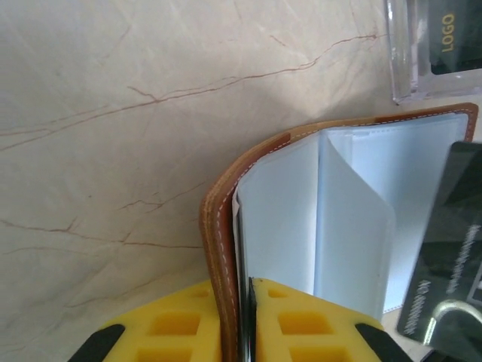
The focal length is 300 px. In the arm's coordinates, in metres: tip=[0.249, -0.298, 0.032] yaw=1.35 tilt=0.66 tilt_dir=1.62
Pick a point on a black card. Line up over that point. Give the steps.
Black card: pixel (452, 249)
Where the gripper would land: (212, 271)
Gap right in the picture ≈ 0.070 m
Gap up in the picture ≈ 0.007 m
Picture right, in the arm's axes = (cos(yaw), sin(yaw)) = (cos(1.35), sin(1.35)) = (0.219, 0.976)
Picture up, in the arm's axes = (-sin(yaw), cos(yaw)) = (-0.976, 0.219)
Move = gap right × picture right + gap up × picture up = 0.070 × (0.219, 0.976) + 0.007 × (-0.976, 0.219) = (0.008, 0.070) m
New position = tip + move = (0.249, -0.298) + (0.008, 0.070) = (0.257, -0.228) m
Length of the move = √(0.008² + 0.070²) = 0.070 m
Lined up before moving (within 0.02 m)? 0.070 ≥ 0.02, so no
